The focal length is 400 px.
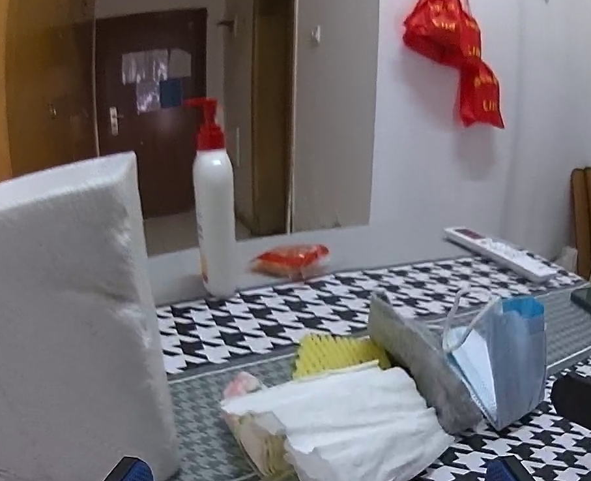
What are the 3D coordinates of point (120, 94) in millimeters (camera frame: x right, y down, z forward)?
(-1575, -1424, 3296)

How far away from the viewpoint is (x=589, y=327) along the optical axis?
34.1cm

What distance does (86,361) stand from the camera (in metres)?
0.15

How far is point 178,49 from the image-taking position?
132.61 inches

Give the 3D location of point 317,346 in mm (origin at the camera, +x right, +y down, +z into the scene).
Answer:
(16, 77, 284)

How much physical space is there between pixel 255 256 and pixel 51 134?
1744 millimetres

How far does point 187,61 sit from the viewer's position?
11.254 feet

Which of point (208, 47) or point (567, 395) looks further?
point (208, 47)

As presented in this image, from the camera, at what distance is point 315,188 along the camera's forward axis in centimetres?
196.5

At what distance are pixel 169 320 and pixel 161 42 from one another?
3705 mm

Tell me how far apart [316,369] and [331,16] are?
1751 millimetres

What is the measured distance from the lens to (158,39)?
10.721 feet

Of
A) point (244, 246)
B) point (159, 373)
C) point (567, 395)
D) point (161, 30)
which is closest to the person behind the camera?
point (567, 395)

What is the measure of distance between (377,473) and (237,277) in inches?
12.74

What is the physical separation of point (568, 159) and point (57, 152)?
2.68 metres

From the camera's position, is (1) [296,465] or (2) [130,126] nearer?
(1) [296,465]

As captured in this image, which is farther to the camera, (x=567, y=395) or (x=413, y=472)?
(x=413, y=472)

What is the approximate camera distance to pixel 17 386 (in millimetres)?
137

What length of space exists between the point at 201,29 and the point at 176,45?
27.7 centimetres

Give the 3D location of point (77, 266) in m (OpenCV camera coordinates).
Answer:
(-0.083, 0.006, 0.138)

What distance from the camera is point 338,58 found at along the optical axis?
5.253 ft

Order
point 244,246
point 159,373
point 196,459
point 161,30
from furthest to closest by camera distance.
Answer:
point 161,30, point 244,246, point 196,459, point 159,373

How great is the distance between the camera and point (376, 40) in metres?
1.32
